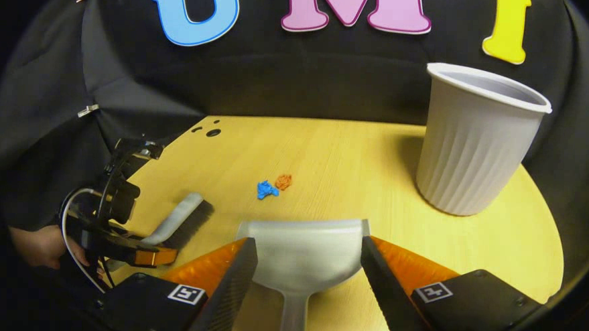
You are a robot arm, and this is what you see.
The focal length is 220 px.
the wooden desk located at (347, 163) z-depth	18.9 inches
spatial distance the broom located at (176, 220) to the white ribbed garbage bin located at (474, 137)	19.0 inches
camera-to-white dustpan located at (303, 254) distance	11.9 inches
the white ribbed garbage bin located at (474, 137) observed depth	8.2 inches
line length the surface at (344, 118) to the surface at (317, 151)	7.2 inches
